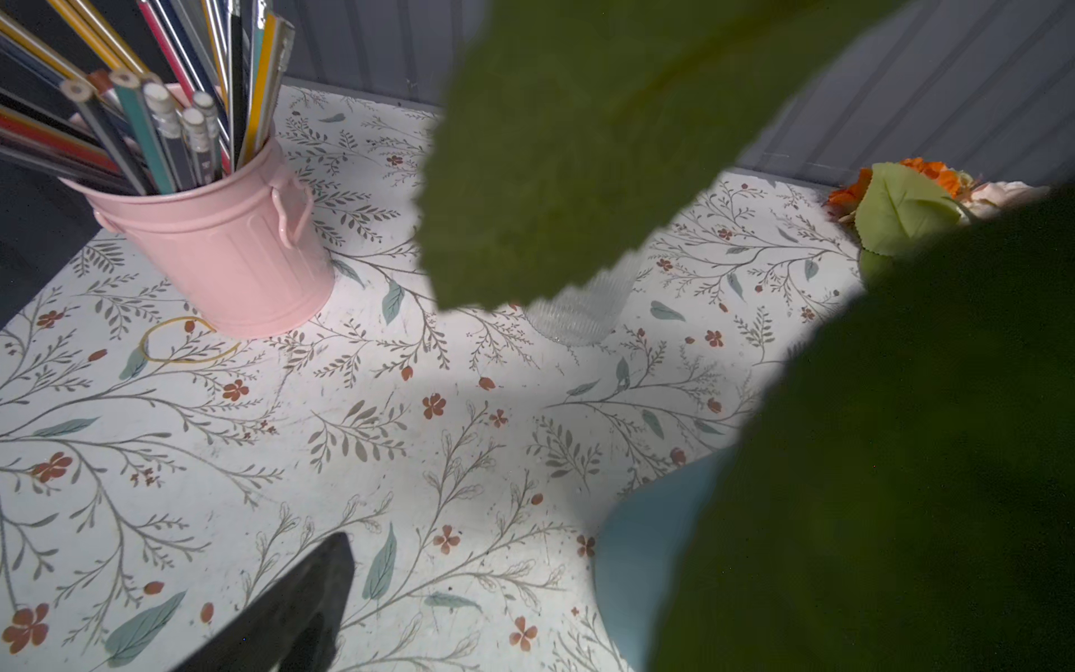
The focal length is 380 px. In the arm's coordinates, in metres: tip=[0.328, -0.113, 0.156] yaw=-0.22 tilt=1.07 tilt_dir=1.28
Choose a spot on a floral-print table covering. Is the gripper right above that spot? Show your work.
Floral-print table covering: at (449, 437)
Going straight down, the gripper lands at: (500, 587)
Offset right in the image ≈ -0.037 m
Offset up in the image ≈ 0.079 m
Image right, in the arm's axes = (cos(yaw), sin(yaw)) = (cos(-0.22), sin(-0.22)) = (0.976, -0.218)
Image up, in the arm's axes = (-sin(yaw), cos(yaw)) = (0.218, 0.976)
Move = offset right · image right + offset up · image up = -0.037 · (0.976, -0.218) + 0.079 · (0.218, 0.976) = (-0.019, 0.085) m
Goal = tip + move = (0.328, -0.113) + (-0.019, 0.085) = (0.309, -0.028) m
Distance to move = √((-0.019)² + 0.085²) = 0.087 m
Lined up (within 0.02 m)? 0.087 ≥ 0.02, so no
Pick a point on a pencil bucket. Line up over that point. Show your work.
Pencil bucket: at (229, 236)
Going straight down, the gripper lands at: (500, 587)
Offset right in the image ≈ -0.159 m
Offset up in the image ≈ 0.147 m
Image right, in the arm's axes = (cos(yaw), sin(yaw)) = (cos(-0.22), sin(-0.22)) = (0.976, -0.218)
Image up, in the arm's axes = (-sin(yaw), cos(yaw)) = (0.218, 0.976)
Move = offset right · image right + offset up · image up = -0.159 · (0.976, -0.218) + 0.147 · (0.218, 0.976) = (-0.123, 0.178) m
Goal = tip + move = (0.328, -0.113) + (-0.123, 0.178) = (0.205, 0.065) m
Distance to move = √((-0.123)² + 0.178²) = 0.216 m
Lined up before moving (within 0.02 m)? 0.216 ≥ 0.02, so no
